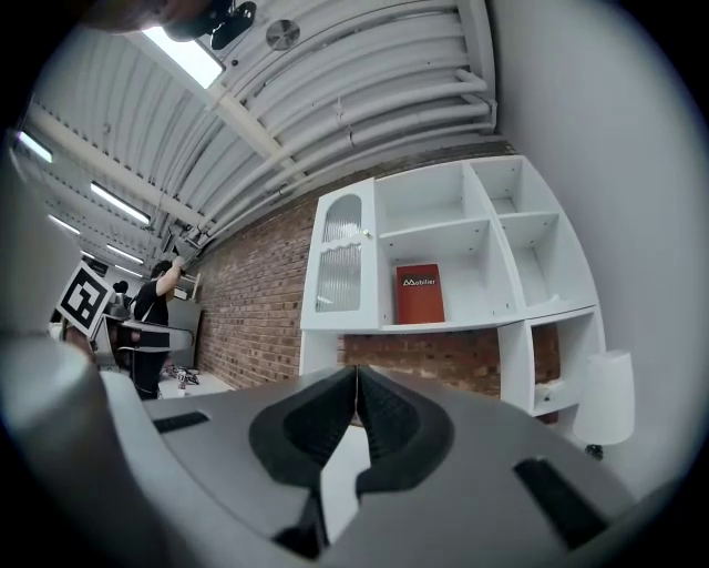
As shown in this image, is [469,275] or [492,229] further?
[469,275]

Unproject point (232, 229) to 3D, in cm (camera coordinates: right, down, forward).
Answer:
(-185.1, -79.8, 209.0)

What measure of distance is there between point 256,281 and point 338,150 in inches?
51.36

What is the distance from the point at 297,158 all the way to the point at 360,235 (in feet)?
4.834

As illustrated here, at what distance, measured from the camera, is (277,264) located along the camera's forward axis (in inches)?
52.02

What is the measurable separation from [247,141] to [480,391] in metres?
2.376

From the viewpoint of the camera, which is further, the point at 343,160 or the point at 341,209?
the point at 343,160

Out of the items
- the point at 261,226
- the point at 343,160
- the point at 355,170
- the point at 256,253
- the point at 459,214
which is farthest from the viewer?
the point at 261,226

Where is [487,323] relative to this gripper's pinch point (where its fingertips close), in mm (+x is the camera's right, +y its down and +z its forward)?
(350, 53, 259)

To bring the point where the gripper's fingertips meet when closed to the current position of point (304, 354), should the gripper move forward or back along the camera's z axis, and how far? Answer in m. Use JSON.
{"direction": "forward", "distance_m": 0.460}

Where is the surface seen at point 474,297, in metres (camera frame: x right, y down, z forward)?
(0.479, 0.061, 0.596)

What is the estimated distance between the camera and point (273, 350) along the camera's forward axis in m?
1.051

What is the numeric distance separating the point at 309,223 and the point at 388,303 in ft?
3.428

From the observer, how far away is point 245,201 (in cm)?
155.4

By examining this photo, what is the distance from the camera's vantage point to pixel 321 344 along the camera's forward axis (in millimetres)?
675

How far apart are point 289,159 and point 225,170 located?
0.935 metres

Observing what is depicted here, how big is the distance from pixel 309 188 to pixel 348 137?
657mm

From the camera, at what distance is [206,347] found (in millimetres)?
1520

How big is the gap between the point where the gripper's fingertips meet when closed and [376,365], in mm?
729

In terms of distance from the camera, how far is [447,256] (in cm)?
67.6

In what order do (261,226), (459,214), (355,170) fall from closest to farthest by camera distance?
(459,214) < (355,170) < (261,226)

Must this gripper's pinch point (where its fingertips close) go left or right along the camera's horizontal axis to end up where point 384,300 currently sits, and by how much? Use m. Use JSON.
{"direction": "right", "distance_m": 0.104}

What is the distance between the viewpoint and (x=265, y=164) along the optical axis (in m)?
1.179

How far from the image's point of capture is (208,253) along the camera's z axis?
2.473 metres

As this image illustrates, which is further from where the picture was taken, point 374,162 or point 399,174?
point 374,162

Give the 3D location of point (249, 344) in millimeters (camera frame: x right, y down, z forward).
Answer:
(-864, 499, 1176)

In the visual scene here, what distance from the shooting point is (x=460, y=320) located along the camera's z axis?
598mm
